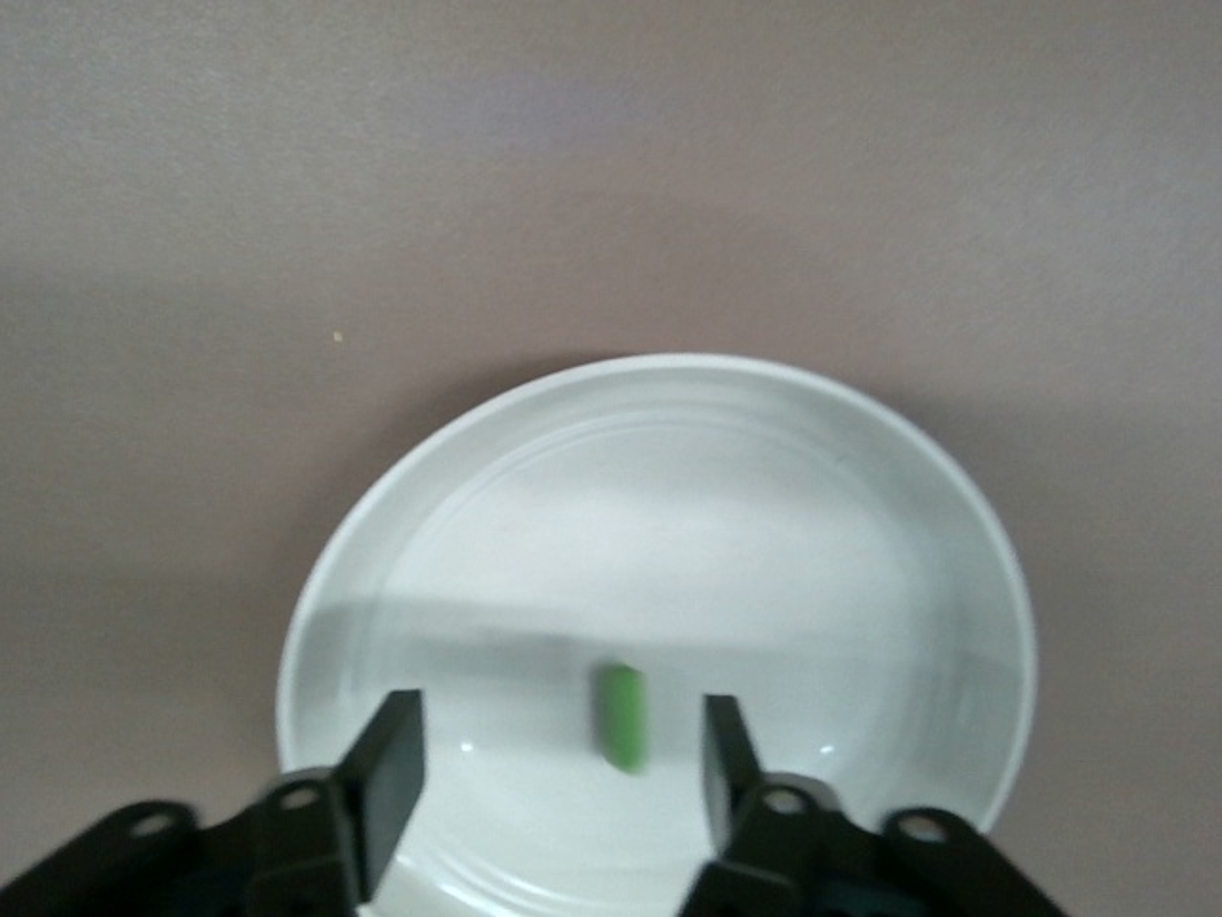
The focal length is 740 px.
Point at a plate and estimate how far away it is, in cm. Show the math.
Pixel: (715, 524)
Edges: (279, 735), (1003, 537)
Apparent span = √((1003 − 279)² + (735 − 537)²) = 751 px
Actual span ≈ 18.8 cm
Distance from the camera = focal length × actual span ÷ apparent span = 740 × 18.8 ÷ 751 = 18.5 cm
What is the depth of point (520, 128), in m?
0.179
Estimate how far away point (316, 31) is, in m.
0.171
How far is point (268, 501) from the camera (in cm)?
19.6
